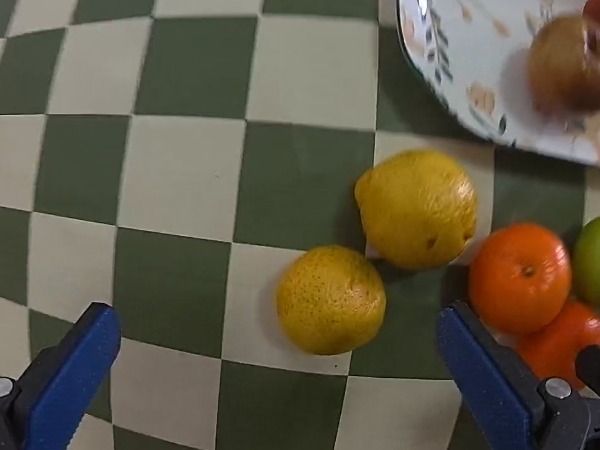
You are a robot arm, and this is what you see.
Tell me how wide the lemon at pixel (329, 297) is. 0.052 meters
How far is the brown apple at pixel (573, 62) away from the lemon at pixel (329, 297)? 0.179 meters
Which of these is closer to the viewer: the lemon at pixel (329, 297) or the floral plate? The lemon
